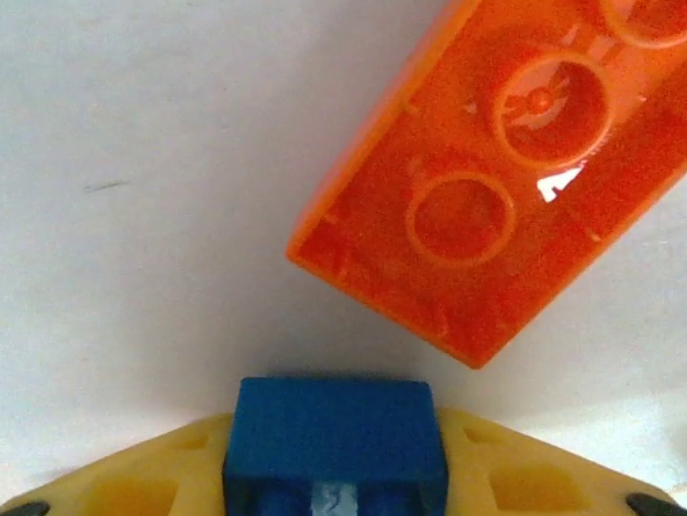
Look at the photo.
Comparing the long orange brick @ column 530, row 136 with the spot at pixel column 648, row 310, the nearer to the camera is the long orange brick @ column 530, row 136.
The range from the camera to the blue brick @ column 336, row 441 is 7.9 cm.
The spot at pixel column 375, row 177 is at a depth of 6.4 cm.
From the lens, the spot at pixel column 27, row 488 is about 11.3 cm away.
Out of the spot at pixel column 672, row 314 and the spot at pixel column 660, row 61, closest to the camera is the spot at pixel column 660, row 61.
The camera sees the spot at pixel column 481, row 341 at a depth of 7.3 cm.
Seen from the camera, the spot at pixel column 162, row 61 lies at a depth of 6.9 cm.
